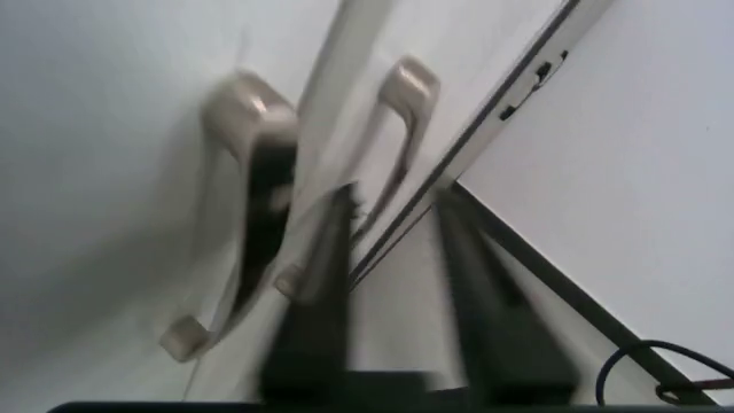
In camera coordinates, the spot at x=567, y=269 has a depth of 38.9 inches.
